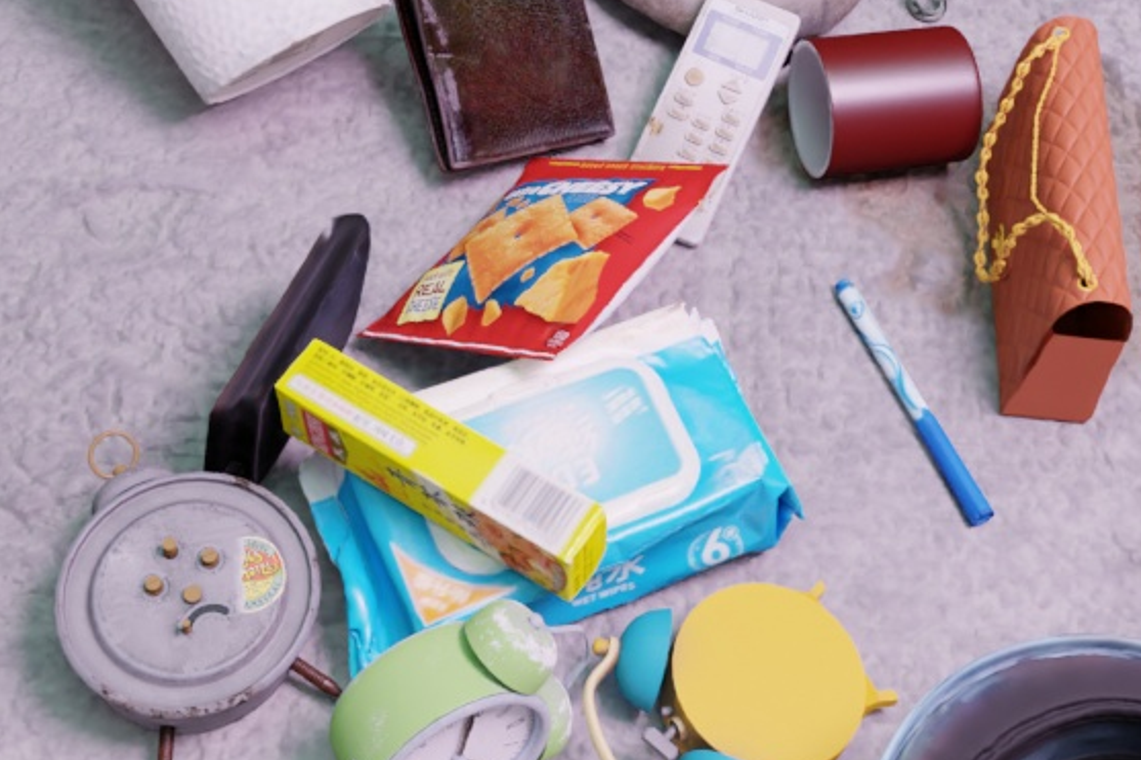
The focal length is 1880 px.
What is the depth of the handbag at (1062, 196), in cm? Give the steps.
Opposite edges: (1032, 34), (1080, 424)
Actual size ≈ 19.5 cm
Apparent size = √((1080 - 1032)² + (424 - 34)²) = 393 px
Distance = focal length × actual size / apparent size = 1880 × 19.5 / 393 = 93.3 cm
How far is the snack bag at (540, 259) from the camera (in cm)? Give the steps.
Opposite edges: (359, 334), (722, 168)
Actual size ≈ 18.9 cm
Apparent size = √((722 - 359)² + (334 - 168)²) = 399 px
Distance = focal length × actual size / apparent size = 1880 × 18.9 / 399 = 89.1 cm
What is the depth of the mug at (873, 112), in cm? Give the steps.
Opposite edges: (787, 102), (983, 102)
Actual size ≈ 10.4 cm
Apparent size = 983 - 787 = 196 px
Distance = focal length × actual size / apparent size = 1880 × 10.4 / 196 = 99.8 cm
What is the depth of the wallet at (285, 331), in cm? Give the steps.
Opposite edges: (370, 224), (220, 473)
Actual size ≈ 12.9 cm
Apparent size = √((370 - 220)² + (473 - 224)²) = 291 px
Distance = focal length × actual size / apparent size = 1880 × 12.9 / 291 = 83.3 cm
